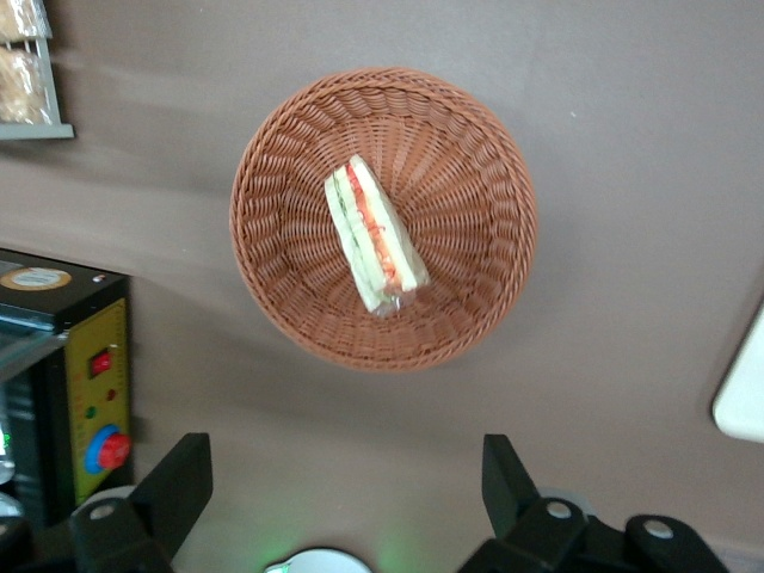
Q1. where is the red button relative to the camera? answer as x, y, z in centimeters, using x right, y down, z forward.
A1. (-31.7, 8.0, 51.8)

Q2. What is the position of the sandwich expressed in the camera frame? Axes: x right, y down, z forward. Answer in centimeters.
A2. (-1.1, -5.0, 40.4)

